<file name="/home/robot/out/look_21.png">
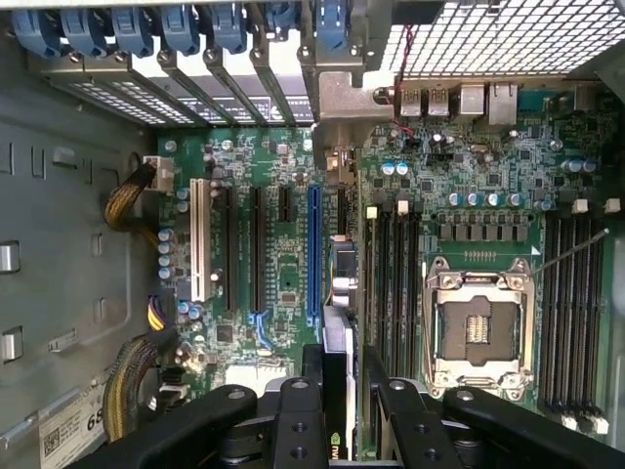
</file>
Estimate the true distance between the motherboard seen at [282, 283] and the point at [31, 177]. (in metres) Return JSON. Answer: {"answer_m": 0.160}
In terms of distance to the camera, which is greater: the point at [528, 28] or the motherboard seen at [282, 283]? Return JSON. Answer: {"answer": "motherboard seen at [282, 283]"}
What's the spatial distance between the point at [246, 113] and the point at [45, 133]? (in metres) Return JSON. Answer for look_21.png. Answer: {"answer_m": 0.109}
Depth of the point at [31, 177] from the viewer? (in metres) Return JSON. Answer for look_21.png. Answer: {"answer_m": 0.176}
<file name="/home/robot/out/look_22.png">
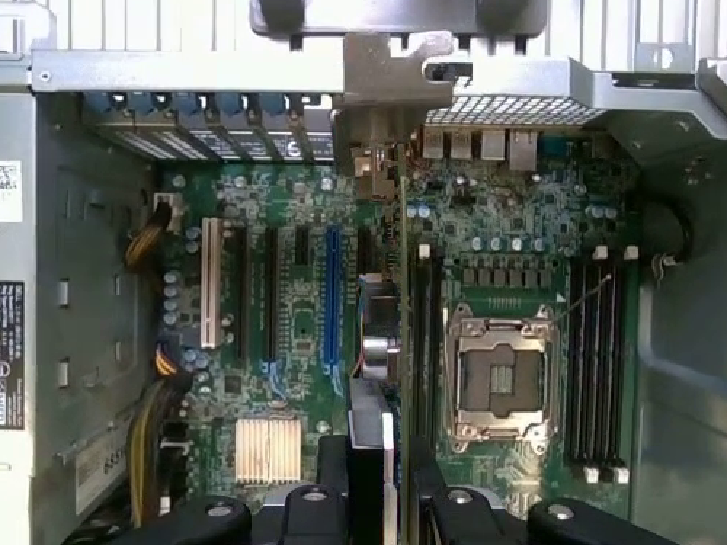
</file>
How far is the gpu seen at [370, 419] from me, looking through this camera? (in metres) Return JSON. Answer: {"answer_m": 0.147}
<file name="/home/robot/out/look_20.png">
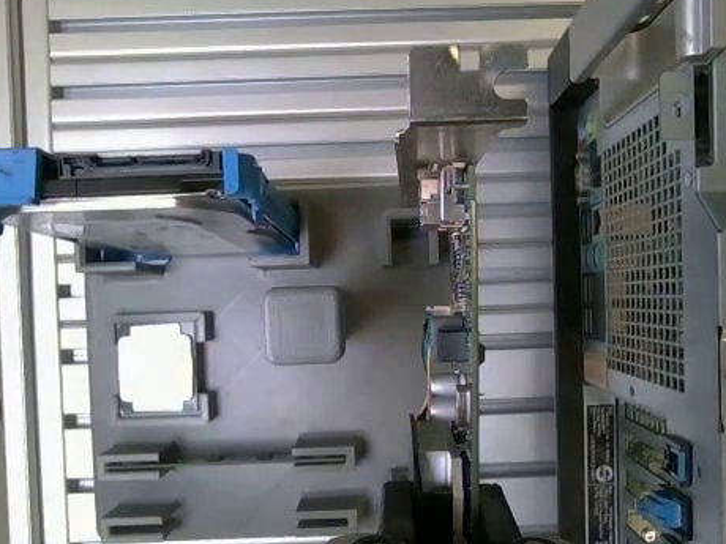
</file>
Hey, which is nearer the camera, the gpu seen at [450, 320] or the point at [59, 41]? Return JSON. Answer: {"answer": "gpu seen at [450, 320]"}
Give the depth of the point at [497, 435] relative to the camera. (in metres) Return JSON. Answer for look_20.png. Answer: {"answer_m": 0.369}
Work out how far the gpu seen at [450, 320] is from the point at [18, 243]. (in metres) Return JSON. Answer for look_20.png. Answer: {"answer_m": 0.321}
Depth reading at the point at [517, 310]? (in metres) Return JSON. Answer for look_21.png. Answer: {"answer_m": 0.267}
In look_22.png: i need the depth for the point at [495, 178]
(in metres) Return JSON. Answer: {"answer_m": 0.386}
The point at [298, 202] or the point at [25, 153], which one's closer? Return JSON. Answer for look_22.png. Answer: {"answer": "point at [25, 153]"}
